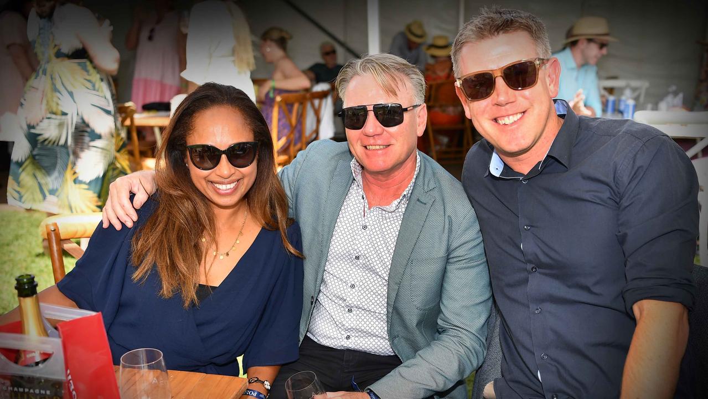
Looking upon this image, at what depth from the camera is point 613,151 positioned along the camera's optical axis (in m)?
1.72

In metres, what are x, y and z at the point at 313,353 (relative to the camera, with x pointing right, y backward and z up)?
(-0.18, -2.26, -0.67)

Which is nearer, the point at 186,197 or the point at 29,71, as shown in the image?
the point at 186,197

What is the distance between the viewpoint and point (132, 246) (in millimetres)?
1938

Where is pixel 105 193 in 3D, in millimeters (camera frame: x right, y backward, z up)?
(-2556, -5312, 60)

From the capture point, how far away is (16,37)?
5613mm

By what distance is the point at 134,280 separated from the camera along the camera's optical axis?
6.26 feet

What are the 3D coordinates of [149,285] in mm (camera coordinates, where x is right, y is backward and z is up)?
(-761, -1918, -318)

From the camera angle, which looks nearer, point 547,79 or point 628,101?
point 547,79

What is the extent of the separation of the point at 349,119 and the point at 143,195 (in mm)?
881

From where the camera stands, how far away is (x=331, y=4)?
10.8 meters

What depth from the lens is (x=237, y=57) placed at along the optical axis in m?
4.81

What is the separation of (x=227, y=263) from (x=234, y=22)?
341 centimetres

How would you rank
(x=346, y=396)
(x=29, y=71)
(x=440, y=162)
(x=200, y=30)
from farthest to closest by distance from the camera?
(x=440, y=162), (x=29, y=71), (x=200, y=30), (x=346, y=396)

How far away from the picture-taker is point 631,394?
59.1 inches

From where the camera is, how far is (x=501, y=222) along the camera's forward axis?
6.38 ft

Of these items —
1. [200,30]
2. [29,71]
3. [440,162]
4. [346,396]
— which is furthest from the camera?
[440,162]

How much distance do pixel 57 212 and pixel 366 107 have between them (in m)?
4.50

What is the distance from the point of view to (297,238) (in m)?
2.20

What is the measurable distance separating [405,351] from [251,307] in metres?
0.66

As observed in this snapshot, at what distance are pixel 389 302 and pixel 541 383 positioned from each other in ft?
2.06

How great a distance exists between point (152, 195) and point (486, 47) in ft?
4.67

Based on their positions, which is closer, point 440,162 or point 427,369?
point 427,369
